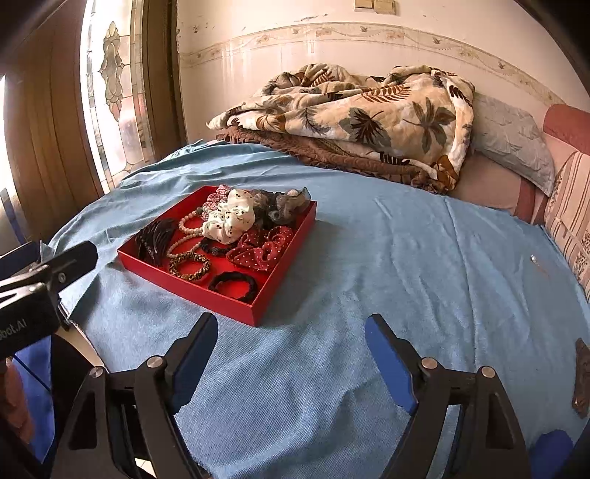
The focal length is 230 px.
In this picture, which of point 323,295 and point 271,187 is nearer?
point 323,295

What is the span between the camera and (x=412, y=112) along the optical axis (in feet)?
1.444

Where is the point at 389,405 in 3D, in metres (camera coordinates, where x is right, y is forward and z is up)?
(0.086, 0.152, -0.133)

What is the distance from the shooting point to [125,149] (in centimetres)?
81.3

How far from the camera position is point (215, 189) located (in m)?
0.426

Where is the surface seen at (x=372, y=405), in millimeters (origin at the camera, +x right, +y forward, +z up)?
(70, 154, -131)

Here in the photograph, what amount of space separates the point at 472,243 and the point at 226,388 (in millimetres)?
467

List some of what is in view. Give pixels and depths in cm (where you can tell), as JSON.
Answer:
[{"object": "leopard-print bracelet", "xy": [190, 265]}, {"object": "black hair band", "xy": [234, 284]}, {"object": "white dotted scrunchie", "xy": [231, 219], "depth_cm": 28.9}, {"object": "red tray", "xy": [192, 291], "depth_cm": 22.5}, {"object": "red polka-dot scrunchie", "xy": [264, 250], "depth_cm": 26.2}]

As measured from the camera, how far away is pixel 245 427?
0.470 feet

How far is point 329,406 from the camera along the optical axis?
0.513 ft

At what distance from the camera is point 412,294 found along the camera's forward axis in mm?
258

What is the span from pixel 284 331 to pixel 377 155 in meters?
0.533

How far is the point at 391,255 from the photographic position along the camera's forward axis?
0.320m

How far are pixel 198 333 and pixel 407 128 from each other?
61.8cm

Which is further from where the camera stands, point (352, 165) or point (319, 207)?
point (352, 165)

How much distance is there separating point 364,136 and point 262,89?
1.785 feet

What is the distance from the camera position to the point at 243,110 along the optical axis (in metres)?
0.720

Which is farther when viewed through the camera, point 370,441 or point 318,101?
point 318,101
